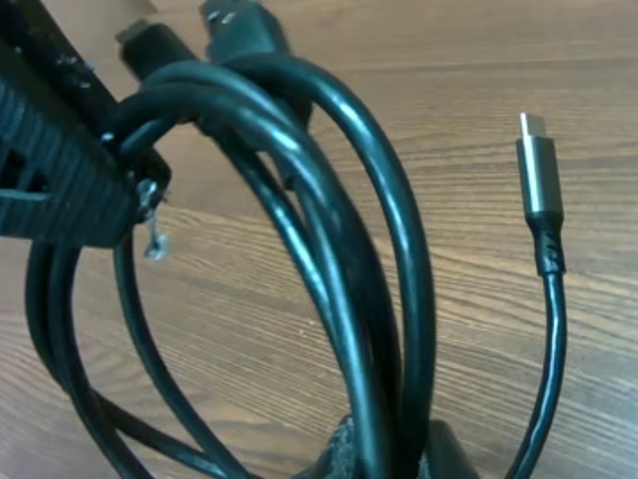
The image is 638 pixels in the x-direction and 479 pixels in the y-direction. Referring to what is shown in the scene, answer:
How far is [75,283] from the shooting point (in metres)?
0.666

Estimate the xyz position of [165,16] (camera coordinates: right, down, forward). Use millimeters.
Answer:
(-255, -378, 1030)

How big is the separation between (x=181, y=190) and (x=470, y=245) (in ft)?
1.199

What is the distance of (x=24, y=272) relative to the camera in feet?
2.416

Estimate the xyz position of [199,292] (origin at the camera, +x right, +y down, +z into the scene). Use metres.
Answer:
(-0.106, 0.048, 0.555)

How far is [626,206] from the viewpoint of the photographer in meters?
0.378

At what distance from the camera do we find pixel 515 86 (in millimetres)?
505

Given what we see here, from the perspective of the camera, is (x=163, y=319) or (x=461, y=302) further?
(x=163, y=319)

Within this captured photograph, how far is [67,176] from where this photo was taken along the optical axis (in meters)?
0.112

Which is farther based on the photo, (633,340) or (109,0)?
(109,0)

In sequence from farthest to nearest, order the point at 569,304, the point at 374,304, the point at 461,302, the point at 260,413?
the point at 260,413, the point at 461,302, the point at 569,304, the point at 374,304

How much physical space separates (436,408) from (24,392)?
0.423m

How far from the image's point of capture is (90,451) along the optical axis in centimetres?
50.8

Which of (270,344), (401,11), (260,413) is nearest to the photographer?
(260,413)

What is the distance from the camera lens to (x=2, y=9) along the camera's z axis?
0.115m

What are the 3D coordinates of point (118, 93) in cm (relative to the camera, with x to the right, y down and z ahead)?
(-29.4, -21.9, 92.3)

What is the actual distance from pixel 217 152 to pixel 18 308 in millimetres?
275

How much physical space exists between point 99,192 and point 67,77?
0.023 m

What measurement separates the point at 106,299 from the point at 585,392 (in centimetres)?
47.2

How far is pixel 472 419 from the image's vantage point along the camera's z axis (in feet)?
1.152

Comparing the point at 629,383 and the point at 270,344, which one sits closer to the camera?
the point at 629,383

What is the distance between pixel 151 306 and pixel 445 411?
0.322 meters

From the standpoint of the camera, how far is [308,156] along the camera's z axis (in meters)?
0.086
